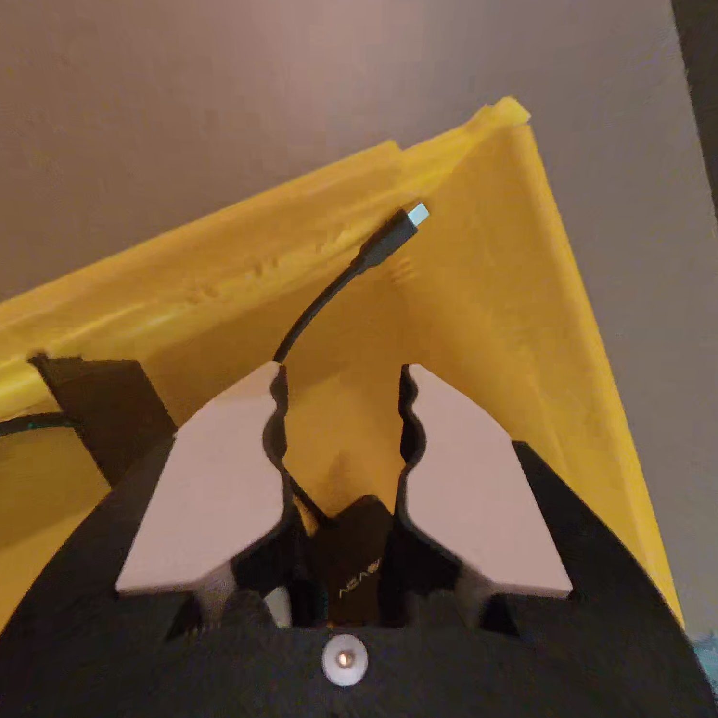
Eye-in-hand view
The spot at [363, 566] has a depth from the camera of 17.3 centimeters.
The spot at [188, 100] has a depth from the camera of 18.6 centimeters.
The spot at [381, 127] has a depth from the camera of 20.7 centimeters.
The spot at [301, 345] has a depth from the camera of 19.9 centimeters.
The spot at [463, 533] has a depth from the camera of 6.9 centimeters.
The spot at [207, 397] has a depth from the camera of 18.9 centimeters.
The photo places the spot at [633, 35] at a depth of 23.6 centimeters.
